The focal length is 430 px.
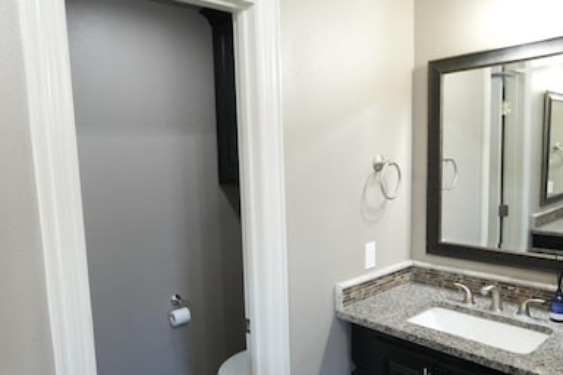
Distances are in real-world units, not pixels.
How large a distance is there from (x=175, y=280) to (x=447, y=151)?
1711mm

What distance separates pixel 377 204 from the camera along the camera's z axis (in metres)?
2.10

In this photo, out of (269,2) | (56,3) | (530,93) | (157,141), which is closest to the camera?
(56,3)

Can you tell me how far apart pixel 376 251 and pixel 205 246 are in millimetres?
1174

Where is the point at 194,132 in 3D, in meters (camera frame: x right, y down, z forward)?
(-0.55, -0.34, 2.69)

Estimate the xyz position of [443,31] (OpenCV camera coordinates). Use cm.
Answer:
(75, -72, 213)

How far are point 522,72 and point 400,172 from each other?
649 mm

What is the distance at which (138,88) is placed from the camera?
2448 mm

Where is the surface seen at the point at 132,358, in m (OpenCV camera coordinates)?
(-0.89, 1.02, 2.47)

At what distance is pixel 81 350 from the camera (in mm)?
1138

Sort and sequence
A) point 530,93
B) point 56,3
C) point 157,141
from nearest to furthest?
point 56,3, point 530,93, point 157,141

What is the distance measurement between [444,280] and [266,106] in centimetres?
129

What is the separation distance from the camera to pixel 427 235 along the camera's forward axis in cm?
224

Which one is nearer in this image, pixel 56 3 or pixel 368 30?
pixel 56 3

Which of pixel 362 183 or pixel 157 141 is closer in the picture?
pixel 362 183

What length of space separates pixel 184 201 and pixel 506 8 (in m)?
1.90

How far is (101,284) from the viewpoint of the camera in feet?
7.66

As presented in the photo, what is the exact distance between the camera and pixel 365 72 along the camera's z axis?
6.51ft

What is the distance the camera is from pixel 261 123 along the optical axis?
1.56 metres

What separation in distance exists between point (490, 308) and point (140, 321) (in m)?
1.86

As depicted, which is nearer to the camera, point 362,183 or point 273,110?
point 273,110

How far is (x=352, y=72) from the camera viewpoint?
75.5 inches

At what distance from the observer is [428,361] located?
1647 mm
